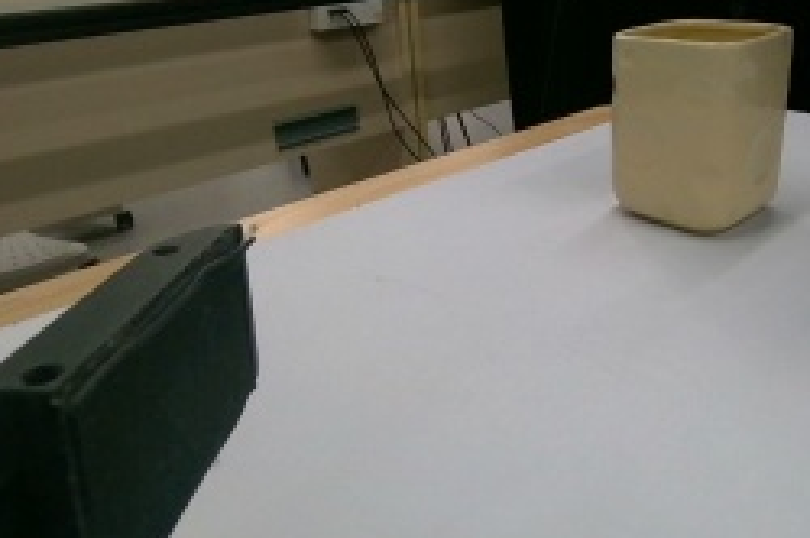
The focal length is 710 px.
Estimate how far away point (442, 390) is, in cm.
28.3
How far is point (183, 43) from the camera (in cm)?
135.4
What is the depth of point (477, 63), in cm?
182.3
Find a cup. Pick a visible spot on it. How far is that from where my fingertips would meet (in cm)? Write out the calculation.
Where the fingertips would meet: pixel (553, 258), depth ~ 11.4 cm
Cup: pixel (704, 121), depth ~ 37.5 cm
Ahead = object depth - fingertip depth = 37.5 - 11.4 = 26.1 cm
Right of the fingertips ~ 10.3 cm
Down from the fingertips ~ -5.6 cm
Straight-line distance = sqrt(ahead**2 + right**2 + down**2) = sqrt(26.1**2 + 10.3**2 + (-5.6)**2) = 28.6 cm
